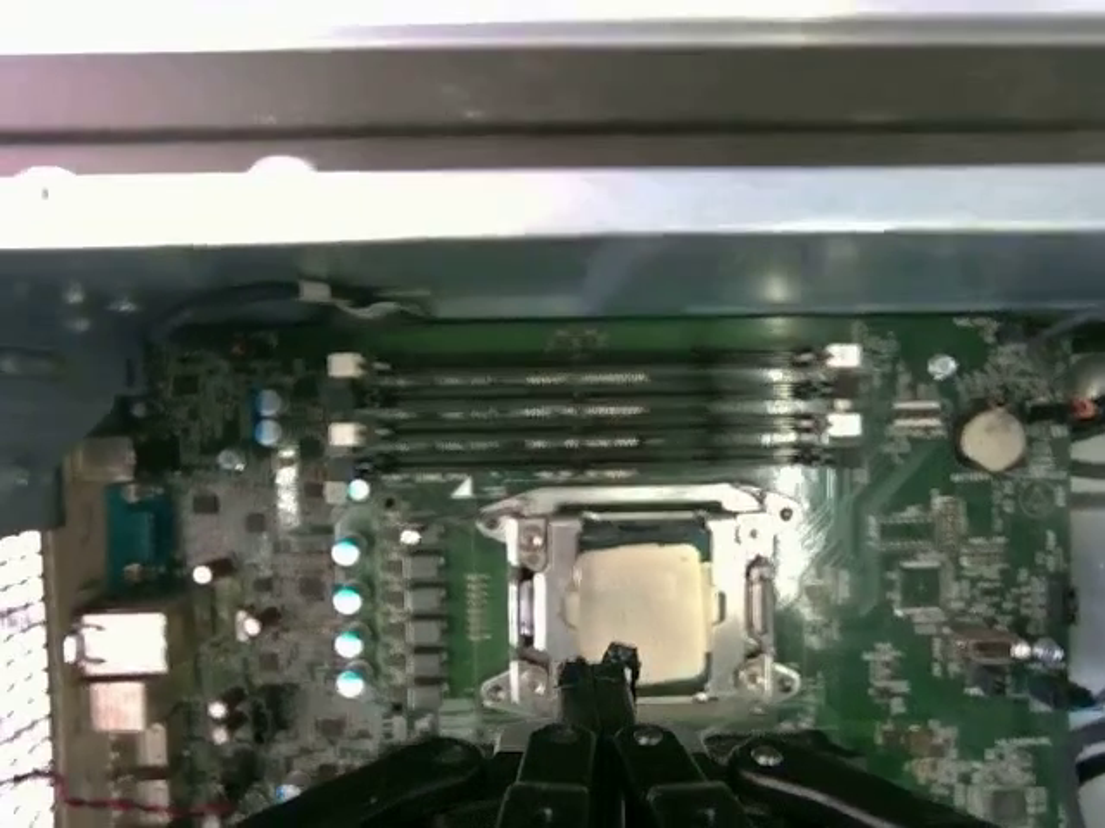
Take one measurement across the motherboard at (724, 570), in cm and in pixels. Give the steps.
Actual size ≈ 30.8 cm
Edges: (106, 567), (1068, 572)
Size in the image = sqrt((1068 - 106)^2 + (572 - 567)^2) = 962 px
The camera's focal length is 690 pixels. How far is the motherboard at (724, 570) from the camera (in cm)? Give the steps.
Depth = focal length * actual size / size in the image = 690 * 30.8 / 962 = 22.1 cm
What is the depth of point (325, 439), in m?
0.218
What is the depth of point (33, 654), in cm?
17.7
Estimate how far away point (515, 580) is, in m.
0.215
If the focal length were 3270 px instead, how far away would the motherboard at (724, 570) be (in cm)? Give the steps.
Depth = focal length * actual size / size in the image = 3270 * 30.8 / 962 = 104.7 cm
